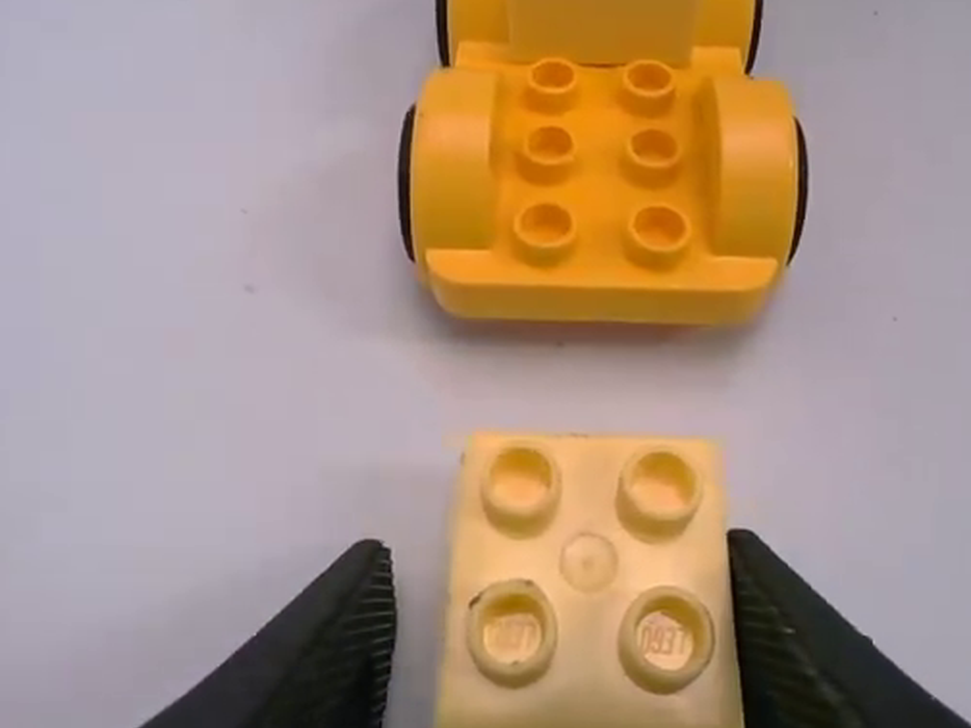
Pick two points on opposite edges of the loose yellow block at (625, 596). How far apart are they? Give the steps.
Real size ≈ 3.1 cm
Opposite edges: (447, 596), (729, 596)
Apparent size = 729 − 447 = 282 px
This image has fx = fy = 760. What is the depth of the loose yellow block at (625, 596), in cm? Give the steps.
Distance = focal length × real size ÷ apparent size = 760 × 3.1 ÷ 282 = 8.4 cm
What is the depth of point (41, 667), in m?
0.10
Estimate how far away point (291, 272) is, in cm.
13.1
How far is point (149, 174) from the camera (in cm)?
14.4
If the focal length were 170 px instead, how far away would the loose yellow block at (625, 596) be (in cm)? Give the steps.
Distance = focal length × real size ÷ apparent size = 170 × 3.1 ÷ 282 = 1.9 cm
